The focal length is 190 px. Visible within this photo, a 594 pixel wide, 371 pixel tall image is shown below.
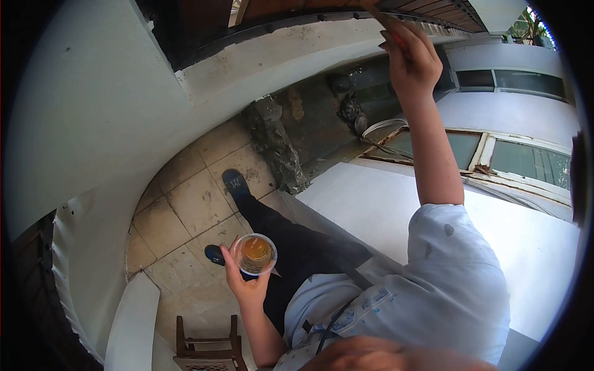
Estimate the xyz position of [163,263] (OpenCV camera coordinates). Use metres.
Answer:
(-0.898, 0.571, 0.980)

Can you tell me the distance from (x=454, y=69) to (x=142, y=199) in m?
4.238

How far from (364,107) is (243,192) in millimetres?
1338

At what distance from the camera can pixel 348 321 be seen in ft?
0.721

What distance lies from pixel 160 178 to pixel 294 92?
107.1 cm

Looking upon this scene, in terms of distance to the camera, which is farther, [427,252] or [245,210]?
[245,210]

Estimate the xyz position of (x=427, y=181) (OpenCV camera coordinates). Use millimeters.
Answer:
(239, 2, 281)

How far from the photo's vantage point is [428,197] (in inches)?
11.42

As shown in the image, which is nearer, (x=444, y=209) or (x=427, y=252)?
(x=427, y=252)

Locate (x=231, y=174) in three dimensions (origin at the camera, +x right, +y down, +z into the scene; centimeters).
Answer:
(-37.7, -3.9, 109.5)

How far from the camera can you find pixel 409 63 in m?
0.177

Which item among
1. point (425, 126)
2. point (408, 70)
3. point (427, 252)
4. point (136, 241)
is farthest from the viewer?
point (136, 241)

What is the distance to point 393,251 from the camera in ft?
1.458

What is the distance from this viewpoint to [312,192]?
946 millimetres

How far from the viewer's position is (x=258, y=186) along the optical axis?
1.168 m

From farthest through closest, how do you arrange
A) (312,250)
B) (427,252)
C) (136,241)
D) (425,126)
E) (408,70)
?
(136,241)
(312,250)
(425,126)
(427,252)
(408,70)

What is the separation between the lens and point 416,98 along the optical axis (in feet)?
0.699

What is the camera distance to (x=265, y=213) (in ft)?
2.933

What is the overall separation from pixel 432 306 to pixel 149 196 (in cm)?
129.1

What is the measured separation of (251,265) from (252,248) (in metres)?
0.050

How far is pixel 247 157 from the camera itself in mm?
1120

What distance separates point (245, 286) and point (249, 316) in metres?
0.083

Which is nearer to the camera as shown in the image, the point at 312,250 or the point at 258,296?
the point at 258,296
